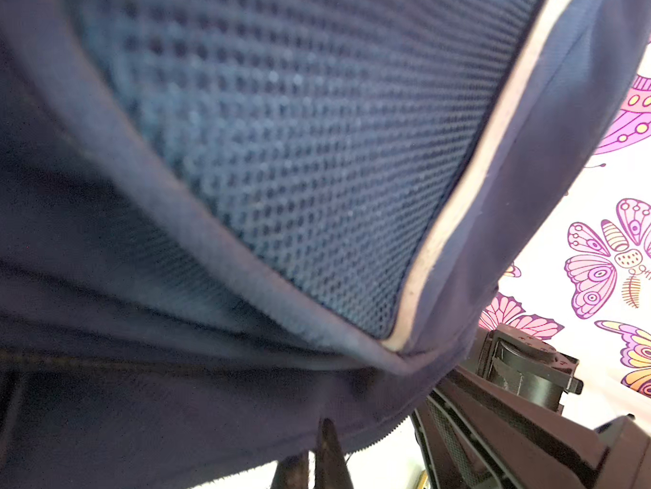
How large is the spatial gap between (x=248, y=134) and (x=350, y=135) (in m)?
0.02

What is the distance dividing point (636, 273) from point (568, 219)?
12.3 cm

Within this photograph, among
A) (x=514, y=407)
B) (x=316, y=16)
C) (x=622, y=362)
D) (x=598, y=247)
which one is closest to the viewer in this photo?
(x=316, y=16)

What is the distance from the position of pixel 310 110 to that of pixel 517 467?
0.14 m

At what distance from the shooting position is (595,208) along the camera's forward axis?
1.767 ft

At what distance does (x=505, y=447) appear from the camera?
12.5 centimetres

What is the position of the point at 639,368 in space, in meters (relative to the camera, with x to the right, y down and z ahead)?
(0.549, 0.204, 0.589)

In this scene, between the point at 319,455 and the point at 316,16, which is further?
the point at 319,455

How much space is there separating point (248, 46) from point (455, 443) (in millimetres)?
176

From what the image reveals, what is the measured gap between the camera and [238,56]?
1.70 inches

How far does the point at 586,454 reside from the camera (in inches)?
4.97

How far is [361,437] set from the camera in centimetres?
10.9

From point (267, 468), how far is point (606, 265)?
628mm

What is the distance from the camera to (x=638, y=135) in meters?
0.48

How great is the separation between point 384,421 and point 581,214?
0.60m

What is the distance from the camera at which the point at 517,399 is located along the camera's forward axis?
142 mm

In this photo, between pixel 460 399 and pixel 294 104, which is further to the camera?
pixel 460 399

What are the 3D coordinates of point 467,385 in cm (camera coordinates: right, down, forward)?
(6.4, 6.0, 14.9)

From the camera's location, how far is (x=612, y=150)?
501 millimetres

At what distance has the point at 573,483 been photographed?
4.62 inches

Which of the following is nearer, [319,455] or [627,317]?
[319,455]

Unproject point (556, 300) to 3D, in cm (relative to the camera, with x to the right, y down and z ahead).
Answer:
(43.2, 9.9, 62.6)

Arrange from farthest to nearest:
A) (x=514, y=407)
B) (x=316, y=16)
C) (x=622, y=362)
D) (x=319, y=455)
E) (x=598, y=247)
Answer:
(x=622, y=362) → (x=598, y=247) → (x=514, y=407) → (x=319, y=455) → (x=316, y=16)
